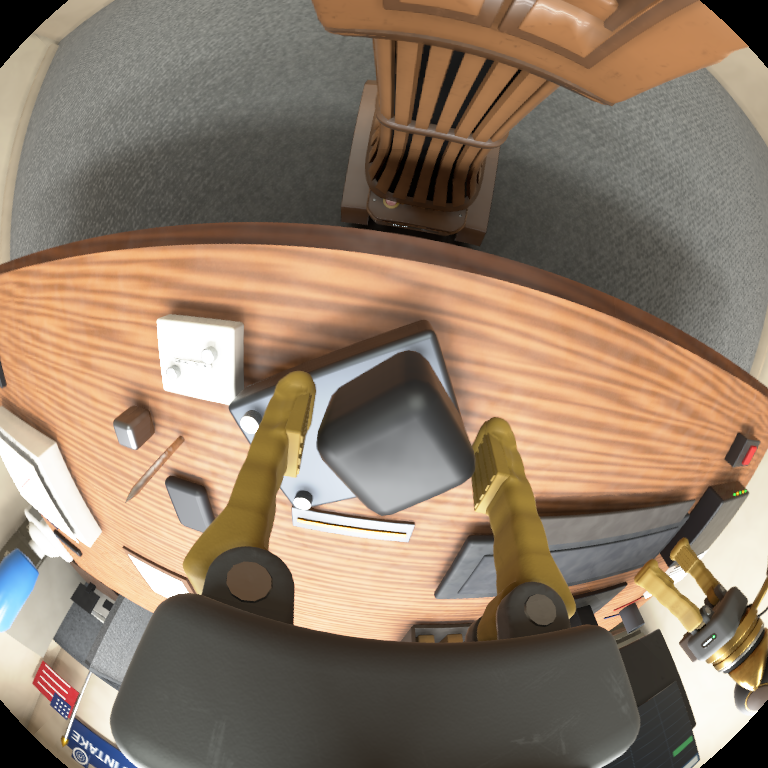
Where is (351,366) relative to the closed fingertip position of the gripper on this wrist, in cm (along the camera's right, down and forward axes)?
(-3.6, -3.5, 14.4)

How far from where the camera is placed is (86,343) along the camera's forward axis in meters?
0.332

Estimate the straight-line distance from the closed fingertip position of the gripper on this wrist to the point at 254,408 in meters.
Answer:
0.220

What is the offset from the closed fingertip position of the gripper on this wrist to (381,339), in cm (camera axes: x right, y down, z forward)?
(-0.8, -6.2, 16.1)

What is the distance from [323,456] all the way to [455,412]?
0.181 feet

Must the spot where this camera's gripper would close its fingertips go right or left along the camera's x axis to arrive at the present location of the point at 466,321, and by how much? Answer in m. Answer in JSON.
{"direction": "right", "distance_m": 0.086}

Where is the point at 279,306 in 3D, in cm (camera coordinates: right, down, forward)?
(-11.7, -8.7, 31.5)

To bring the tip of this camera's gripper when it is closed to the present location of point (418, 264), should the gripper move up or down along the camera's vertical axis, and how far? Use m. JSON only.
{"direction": "up", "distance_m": 0.143}

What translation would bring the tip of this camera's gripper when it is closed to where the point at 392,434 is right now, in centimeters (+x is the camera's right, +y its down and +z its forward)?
(-0.3, -0.2, -3.9)

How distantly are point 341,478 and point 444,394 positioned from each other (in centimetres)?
5.0

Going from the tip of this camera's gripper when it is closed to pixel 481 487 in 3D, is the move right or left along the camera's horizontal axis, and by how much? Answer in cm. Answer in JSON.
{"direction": "right", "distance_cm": 3.2}

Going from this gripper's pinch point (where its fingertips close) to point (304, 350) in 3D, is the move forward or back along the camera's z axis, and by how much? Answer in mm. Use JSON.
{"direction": "forward", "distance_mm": 201}

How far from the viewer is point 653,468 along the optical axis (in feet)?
1.356

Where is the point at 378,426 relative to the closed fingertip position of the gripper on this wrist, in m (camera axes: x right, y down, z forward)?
(-0.007, -0.005, -0.039)

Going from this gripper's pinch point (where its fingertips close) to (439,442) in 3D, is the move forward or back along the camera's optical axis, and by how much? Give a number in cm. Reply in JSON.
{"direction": "back", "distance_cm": 3.8}

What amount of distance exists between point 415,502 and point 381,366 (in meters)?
0.056

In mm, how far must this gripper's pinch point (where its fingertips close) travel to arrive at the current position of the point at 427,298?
210

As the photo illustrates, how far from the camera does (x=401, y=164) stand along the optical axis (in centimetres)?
61.8

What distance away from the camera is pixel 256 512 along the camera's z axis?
0.063m

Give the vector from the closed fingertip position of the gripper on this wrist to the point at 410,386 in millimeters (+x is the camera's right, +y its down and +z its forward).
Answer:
(3, -17, -39)
